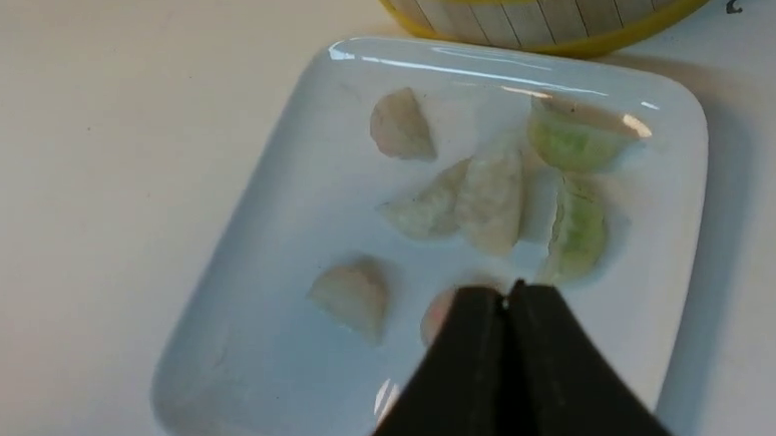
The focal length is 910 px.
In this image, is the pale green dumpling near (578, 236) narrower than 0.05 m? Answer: yes
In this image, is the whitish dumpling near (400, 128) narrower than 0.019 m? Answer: no
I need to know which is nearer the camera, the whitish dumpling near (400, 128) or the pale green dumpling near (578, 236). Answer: the pale green dumpling
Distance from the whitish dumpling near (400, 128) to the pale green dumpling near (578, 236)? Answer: 12.2 cm
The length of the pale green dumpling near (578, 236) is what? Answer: 4.7 cm
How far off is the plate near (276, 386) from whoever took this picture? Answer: 45.0 cm
